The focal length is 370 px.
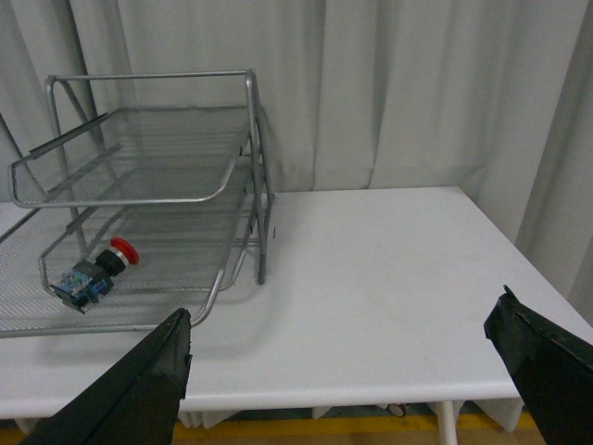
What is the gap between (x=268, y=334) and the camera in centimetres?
44.7

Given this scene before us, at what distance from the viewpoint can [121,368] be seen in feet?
0.25

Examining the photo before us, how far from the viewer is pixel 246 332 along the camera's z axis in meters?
0.45

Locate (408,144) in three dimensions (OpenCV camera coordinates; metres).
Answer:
(0.214, -0.159, 0.708)

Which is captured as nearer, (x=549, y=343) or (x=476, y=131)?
(x=549, y=343)

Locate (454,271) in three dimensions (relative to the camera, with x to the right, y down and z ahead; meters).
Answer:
(0.232, 0.065, 0.541)

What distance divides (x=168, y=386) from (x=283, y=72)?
628 millimetres

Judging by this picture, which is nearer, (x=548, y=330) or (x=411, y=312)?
(x=548, y=330)

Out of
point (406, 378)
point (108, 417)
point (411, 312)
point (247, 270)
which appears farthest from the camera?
point (247, 270)

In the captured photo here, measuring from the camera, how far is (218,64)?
2.043ft

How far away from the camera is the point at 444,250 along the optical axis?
585mm

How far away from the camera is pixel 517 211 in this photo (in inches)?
28.14

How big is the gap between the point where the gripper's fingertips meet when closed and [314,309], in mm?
391

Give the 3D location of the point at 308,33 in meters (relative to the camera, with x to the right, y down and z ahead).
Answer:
(0.018, -0.318, 0.603)

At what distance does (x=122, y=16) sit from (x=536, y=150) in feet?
2.42

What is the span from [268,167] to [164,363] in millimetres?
600

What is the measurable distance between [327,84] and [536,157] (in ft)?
1.32

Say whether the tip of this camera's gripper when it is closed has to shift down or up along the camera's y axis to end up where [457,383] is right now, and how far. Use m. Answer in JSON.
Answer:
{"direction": "down", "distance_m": 0.139}

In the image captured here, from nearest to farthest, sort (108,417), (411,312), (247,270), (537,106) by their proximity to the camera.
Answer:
1. (108,417)
2. (411,312)
3. (247,270)
4. (537,106)

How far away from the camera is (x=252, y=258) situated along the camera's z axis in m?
0.58

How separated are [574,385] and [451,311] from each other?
43.0 centimetres

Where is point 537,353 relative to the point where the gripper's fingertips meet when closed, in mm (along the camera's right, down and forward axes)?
(46, 6, -18)

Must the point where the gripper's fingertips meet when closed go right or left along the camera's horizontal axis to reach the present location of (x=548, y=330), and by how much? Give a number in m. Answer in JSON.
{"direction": "right", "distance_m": 0.048}

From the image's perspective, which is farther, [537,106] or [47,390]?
[537,106]

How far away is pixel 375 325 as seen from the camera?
1.488 ft

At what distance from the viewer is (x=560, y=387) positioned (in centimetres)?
7.7

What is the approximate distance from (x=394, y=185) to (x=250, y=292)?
1.320 ft
